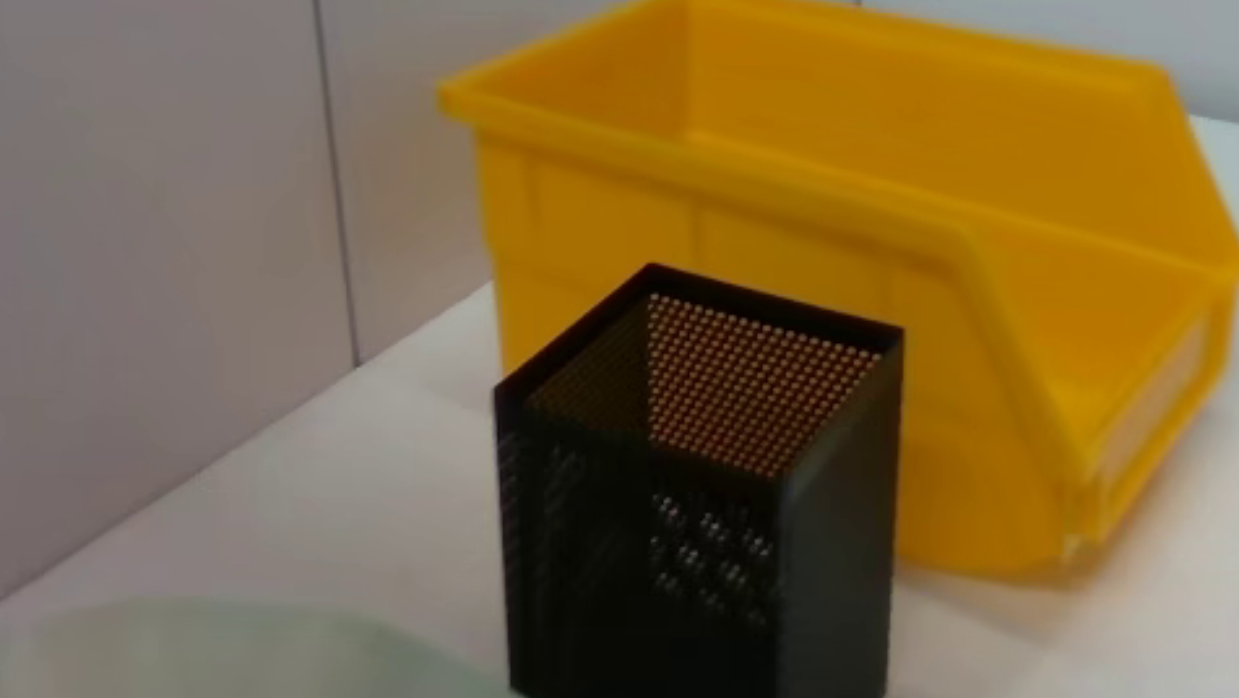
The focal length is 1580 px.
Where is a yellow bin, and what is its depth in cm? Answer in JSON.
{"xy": [920, 269], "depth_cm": 40.8}
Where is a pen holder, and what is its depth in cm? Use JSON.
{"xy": [698, 558], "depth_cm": 33.4}
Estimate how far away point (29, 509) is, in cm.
45.0
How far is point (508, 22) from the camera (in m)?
0.588
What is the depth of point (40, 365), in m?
0.441
